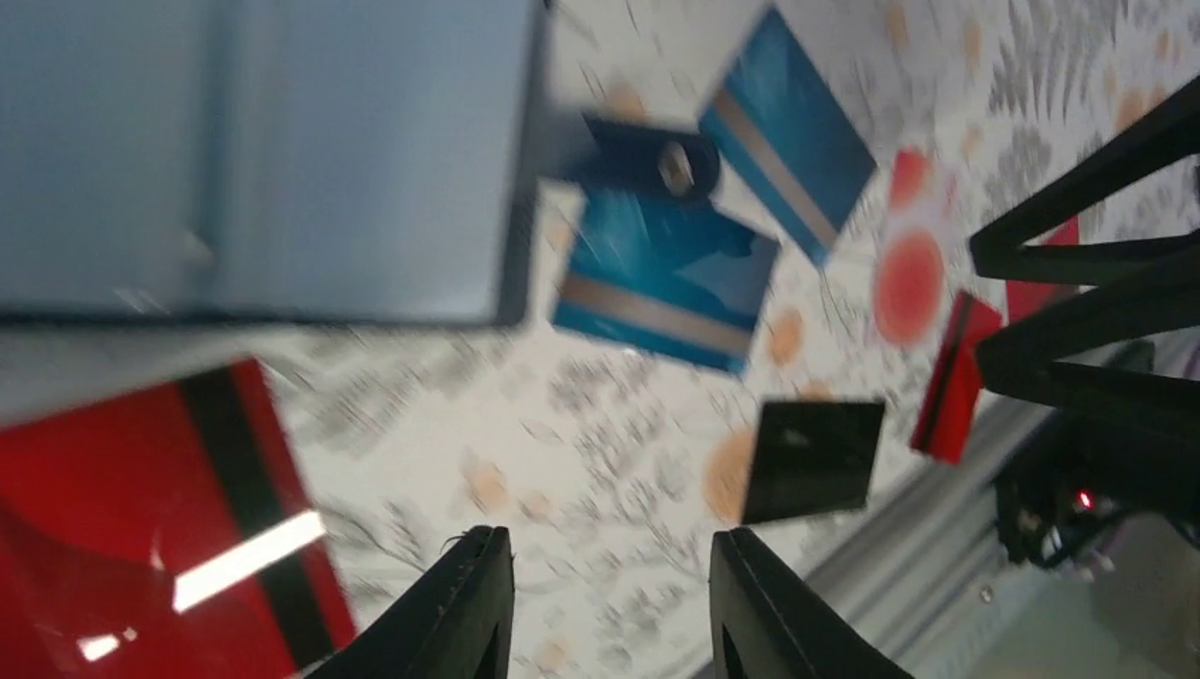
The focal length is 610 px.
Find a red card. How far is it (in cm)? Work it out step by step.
Pixel: (951, 395)
Endpoints: (933, 456), (982, 302)
Size in pixels = √((982 − 933)² + (456 − 302)²) = 162 px
Actual size ≈ 8.4 cm
Distance from the camera = focal length × actual size / size in pixels = 610 × 8.4 / 162 = 31.6 cm
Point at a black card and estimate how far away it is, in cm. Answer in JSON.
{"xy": [818, 434], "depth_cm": 26.0}
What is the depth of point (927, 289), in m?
0.285
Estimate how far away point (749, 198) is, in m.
0.215
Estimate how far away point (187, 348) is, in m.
0.133
